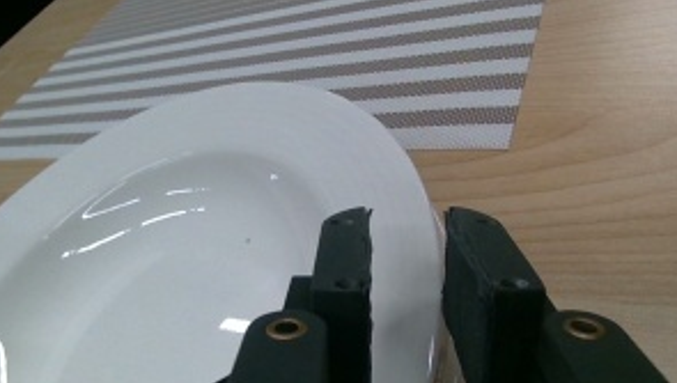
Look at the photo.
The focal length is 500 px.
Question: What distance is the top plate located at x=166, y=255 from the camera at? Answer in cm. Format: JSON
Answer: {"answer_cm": 20.5}

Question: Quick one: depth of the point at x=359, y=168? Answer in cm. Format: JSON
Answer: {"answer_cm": 14.1}

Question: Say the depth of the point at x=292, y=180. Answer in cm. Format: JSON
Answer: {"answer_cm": 16.8}

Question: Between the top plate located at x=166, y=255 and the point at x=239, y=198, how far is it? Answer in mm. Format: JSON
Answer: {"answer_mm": 41}

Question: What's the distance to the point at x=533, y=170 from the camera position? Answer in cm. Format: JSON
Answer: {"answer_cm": 19.0}

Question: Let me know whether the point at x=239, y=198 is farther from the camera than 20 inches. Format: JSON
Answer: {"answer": false}

